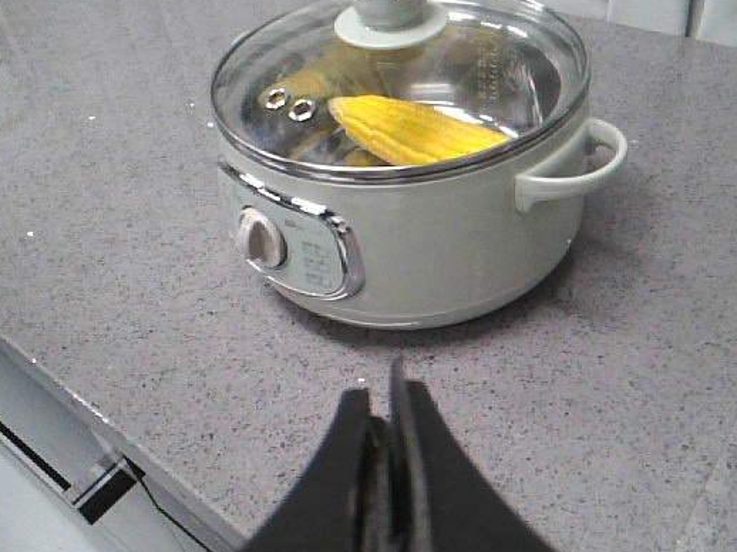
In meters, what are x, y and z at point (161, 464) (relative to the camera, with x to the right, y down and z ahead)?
(-0.119, 0.108, 0.411)

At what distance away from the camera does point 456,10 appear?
1.630ft

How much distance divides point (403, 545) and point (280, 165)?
30.4 centimetres

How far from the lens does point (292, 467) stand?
0.400m

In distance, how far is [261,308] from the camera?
1.620 ft

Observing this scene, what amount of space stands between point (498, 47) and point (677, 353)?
9.09 inches

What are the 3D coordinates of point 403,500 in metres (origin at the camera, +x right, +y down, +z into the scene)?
(0.005, 0.029, 0.093)

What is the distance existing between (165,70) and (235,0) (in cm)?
18.6

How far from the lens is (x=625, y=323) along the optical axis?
44.8 cm

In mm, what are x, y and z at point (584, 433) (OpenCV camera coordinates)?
(120, 87, 395)

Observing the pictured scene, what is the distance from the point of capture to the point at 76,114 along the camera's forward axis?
0.723 metres

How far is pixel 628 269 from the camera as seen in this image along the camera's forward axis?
482 millimetres

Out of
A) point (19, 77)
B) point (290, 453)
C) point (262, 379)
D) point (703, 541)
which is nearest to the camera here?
point (703, 541)

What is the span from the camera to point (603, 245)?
1.647ft

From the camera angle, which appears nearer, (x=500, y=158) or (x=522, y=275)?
(x=500, y=158)

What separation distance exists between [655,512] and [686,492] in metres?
0.021

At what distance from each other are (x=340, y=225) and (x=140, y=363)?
18.5cm

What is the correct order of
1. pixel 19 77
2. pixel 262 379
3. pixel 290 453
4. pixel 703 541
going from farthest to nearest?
pixel 19 77 > pixel 262 379 > pixel 290 453 > pixel 703 541

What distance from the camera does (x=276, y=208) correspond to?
1.284 feet

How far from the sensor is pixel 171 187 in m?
0.612

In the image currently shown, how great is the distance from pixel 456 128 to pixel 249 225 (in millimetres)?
153

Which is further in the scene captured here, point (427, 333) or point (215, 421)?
point (427, 333)

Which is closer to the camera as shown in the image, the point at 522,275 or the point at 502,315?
the point at 522,275
